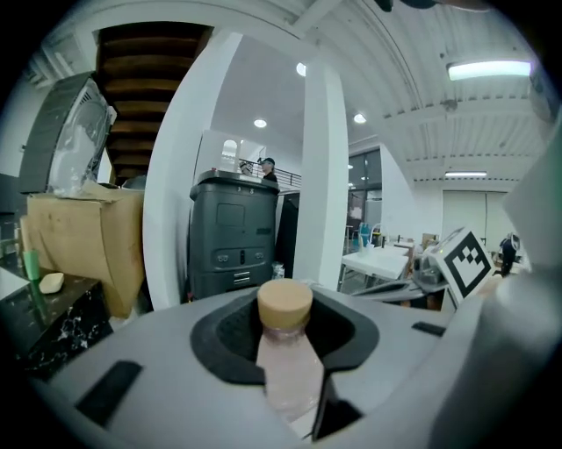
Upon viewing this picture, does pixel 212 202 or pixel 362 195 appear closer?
pixel 212 202

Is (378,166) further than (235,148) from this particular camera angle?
Yes

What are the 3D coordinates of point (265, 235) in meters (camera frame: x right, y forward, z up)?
(-0.111, 0.850, -0.079)

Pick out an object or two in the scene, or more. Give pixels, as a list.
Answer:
- tan-capped bottle (285, 372)

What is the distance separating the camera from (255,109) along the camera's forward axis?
3.668 meters

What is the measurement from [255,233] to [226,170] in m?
1.241

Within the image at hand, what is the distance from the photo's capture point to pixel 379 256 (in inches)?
46.39

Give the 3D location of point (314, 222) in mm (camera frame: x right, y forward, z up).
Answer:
(184, 747, 6)

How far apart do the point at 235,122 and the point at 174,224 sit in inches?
205.79

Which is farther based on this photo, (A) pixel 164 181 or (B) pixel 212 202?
(B) pixel 212 202

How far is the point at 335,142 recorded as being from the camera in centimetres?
69.5

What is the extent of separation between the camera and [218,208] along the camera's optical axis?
2.175 ft

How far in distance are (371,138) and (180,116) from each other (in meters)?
6.777

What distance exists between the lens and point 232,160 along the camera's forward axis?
5.318 feet

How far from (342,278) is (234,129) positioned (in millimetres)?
5719

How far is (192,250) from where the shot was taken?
0.660 meters

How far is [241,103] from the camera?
3.358 meters

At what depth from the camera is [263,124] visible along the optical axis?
4.458m
